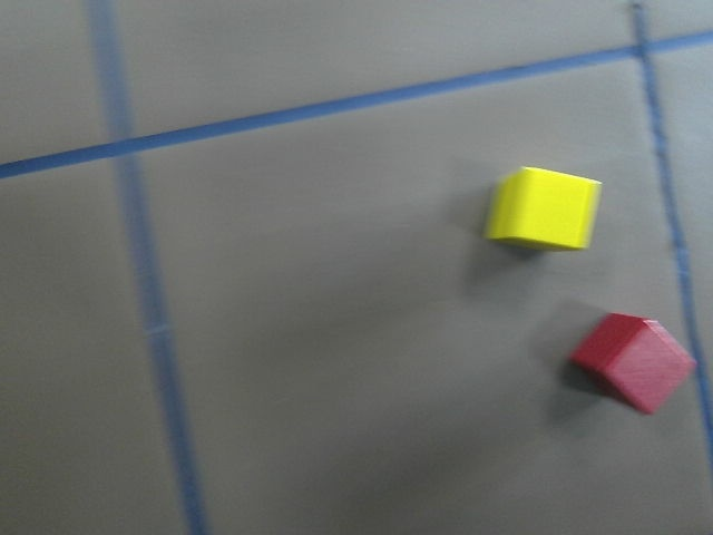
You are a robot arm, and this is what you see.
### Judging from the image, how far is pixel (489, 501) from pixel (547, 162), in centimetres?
26.5 cm

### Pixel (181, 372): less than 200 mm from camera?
no

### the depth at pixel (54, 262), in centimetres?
37.1 cm

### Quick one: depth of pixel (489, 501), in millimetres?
398 mm

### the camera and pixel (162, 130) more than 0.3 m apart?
yes

